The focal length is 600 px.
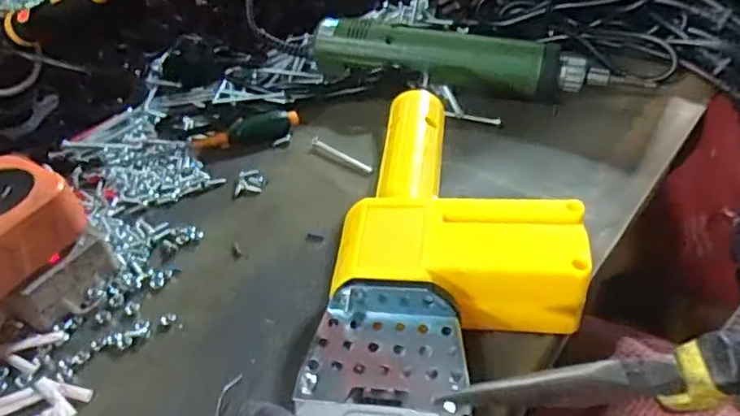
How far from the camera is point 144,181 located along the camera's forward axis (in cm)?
39.9

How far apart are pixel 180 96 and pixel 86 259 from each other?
20.8cm

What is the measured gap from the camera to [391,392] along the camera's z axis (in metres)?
0.243

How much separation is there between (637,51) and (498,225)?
0.960ft

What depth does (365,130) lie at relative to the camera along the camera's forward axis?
1.440 ft

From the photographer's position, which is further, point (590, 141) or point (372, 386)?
point (590, 141)

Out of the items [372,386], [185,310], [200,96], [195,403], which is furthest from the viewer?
[200,96]

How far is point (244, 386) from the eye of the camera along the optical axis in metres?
0.274

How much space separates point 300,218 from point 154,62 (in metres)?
0.243

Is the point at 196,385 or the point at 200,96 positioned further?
the point at 200,96

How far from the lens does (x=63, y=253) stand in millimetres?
308

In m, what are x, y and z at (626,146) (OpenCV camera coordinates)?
(0.170, -0.041, 0.402)

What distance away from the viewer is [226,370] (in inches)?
11.13

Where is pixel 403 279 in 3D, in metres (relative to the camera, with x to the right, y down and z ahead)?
(0.014, 0.030, 0.259)

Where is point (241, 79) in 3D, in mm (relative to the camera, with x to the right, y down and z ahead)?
(-104, -104, 486)

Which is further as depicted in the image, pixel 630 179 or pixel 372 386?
pixel 630 179

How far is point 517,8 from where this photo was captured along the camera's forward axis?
52.2 cm

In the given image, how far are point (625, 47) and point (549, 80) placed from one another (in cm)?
9.7

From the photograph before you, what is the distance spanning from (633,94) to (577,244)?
0.236 metres

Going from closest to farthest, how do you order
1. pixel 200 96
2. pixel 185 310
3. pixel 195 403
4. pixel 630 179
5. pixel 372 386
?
pixel 372 386, pixel 195 403, pixel 185 310, pixel 630 179, pixel 200 96

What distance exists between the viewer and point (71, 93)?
0.480 m

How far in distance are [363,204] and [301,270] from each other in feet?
0.223

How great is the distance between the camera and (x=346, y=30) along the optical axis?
0.460m
